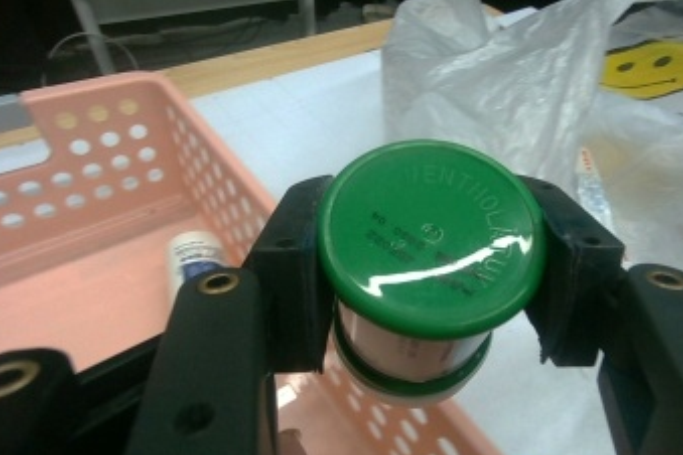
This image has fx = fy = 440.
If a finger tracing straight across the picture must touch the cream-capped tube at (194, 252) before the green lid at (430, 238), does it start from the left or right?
Left

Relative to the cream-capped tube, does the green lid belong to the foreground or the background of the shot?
The foreground

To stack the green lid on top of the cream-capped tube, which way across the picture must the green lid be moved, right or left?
Left

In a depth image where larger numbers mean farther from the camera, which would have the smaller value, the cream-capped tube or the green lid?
The green lid

